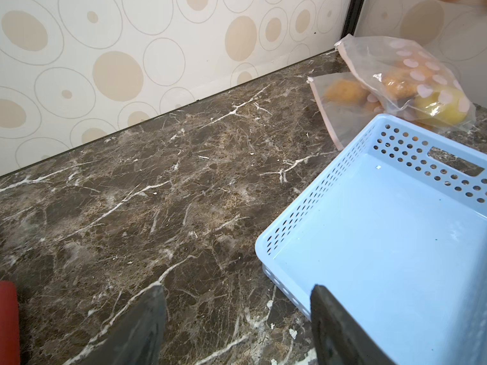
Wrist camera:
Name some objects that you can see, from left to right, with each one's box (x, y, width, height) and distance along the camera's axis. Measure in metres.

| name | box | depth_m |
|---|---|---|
| plastic bag of fruit | [307, 72, 77, 79] | 0.472 |
| plastic bag of fruit | [335, 35, 141, 96] | 0.356 |

